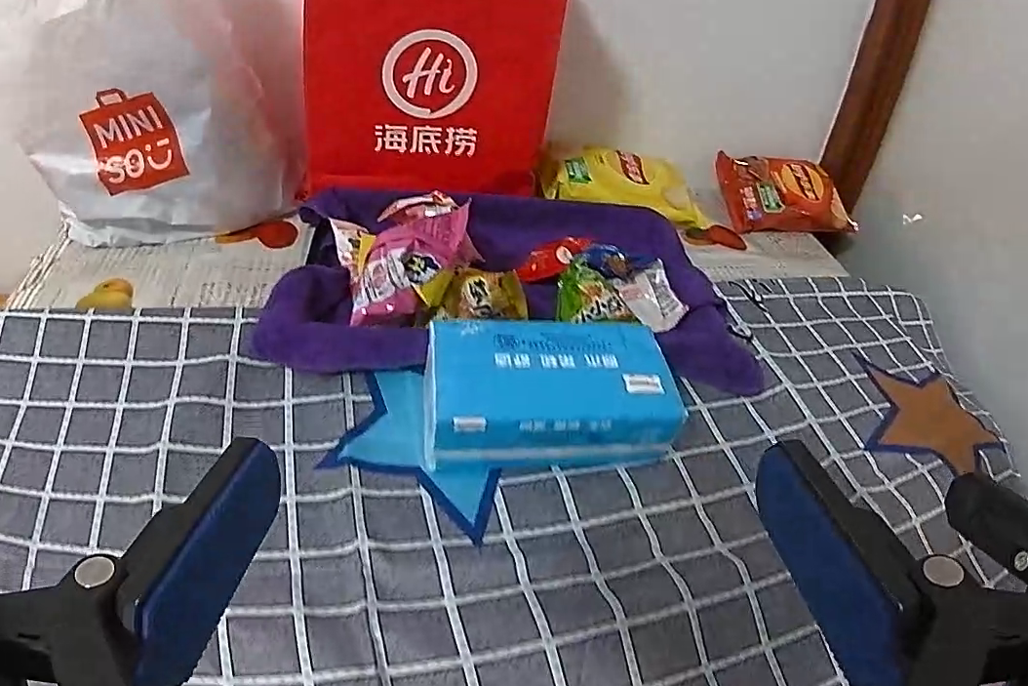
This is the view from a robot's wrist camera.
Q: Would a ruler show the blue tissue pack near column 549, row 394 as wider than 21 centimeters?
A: no
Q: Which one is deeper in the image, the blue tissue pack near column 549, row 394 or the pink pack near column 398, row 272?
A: the pink pack
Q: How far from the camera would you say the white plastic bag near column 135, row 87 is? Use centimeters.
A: ~40.0 centimeters
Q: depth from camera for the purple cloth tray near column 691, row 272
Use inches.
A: ~20.3 inches
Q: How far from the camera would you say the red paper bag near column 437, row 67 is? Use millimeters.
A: ~505 millimeters
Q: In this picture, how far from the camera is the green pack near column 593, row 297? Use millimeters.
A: ~454 millimeters
